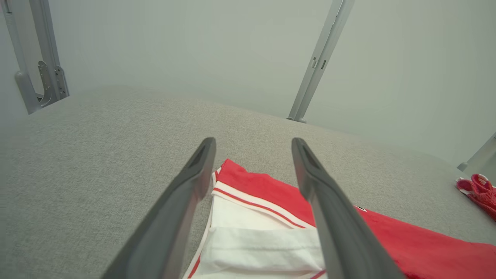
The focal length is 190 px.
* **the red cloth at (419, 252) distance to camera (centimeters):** 23.3
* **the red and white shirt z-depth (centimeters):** 21.0
